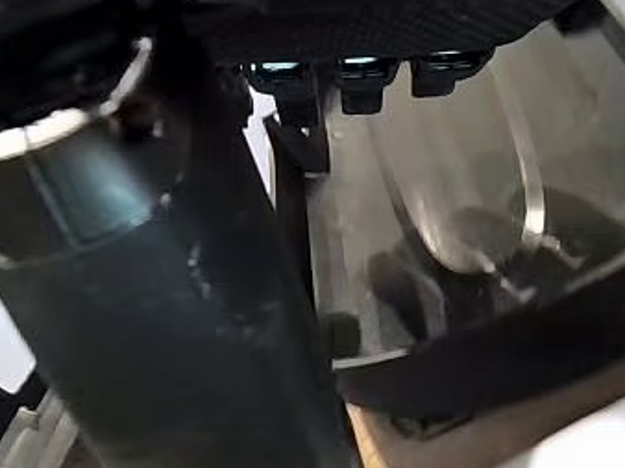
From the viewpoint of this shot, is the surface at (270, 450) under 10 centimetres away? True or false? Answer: True.
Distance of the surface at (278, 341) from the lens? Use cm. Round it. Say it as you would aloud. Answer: Seven centimetres.
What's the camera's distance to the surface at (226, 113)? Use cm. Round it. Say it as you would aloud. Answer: Six centimetres.
